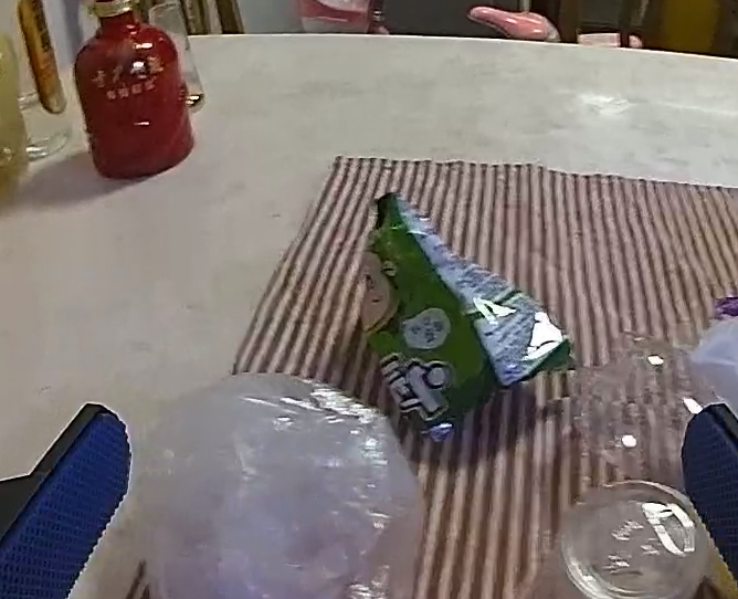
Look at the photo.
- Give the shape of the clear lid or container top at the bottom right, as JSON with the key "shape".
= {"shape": "round"}
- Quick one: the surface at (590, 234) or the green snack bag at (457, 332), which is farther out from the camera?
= surface at (590, 234)
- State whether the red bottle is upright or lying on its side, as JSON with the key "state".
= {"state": "upright"}
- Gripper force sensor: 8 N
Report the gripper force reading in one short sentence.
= The gripper force sensor reads 8 N.
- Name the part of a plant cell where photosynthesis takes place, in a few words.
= The chloroplast
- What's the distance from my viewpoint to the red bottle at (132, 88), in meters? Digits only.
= 0.524
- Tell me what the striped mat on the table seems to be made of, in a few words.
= Woven fabric
